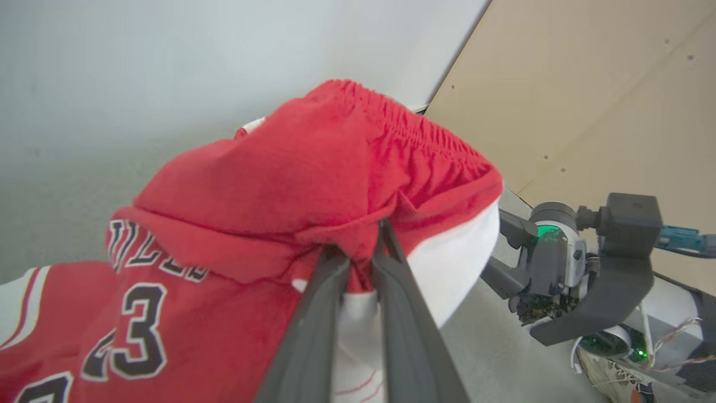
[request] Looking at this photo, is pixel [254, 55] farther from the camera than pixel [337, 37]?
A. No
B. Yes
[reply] A
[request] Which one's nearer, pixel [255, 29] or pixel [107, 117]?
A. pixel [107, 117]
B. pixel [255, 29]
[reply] A
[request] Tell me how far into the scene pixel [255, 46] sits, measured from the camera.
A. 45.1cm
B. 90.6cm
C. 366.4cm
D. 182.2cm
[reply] A
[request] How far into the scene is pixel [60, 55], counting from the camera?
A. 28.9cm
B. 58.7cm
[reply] A
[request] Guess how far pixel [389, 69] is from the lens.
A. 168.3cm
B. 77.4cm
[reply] B
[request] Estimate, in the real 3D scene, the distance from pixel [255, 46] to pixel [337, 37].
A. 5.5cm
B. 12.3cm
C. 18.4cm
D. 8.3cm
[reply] C
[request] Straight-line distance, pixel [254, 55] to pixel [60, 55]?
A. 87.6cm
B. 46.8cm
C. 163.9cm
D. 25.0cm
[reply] D
